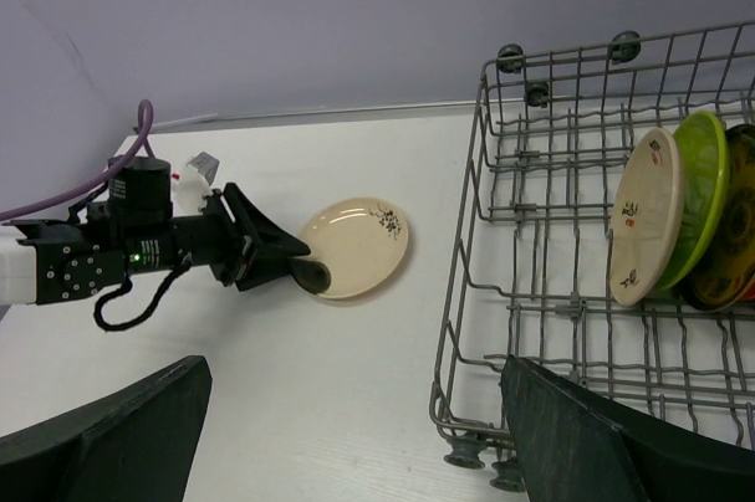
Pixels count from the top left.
(1) Would going 9.8 cm forward leave the gripper's fingertips short of the yellow plate at pixel (723,276)?
[A] Yes
[B] No
Solution: A
(2) To reach the lime-green plate at pixel (700,142) in this image, which way should the yellow plate at pixel (723,276) go vertically?
[A] down
[B] up
Solution: B
(3) Is the gripper to the right of the yellow plate at pixel (723,276)?
[A] Yes
[B] No
Solution: B
(4) Which way in the frame, right or left, does the lime-green plate at pixel (700,142) need to be nudged to align with the gripper?
[A] right
[B] left
Solution: B
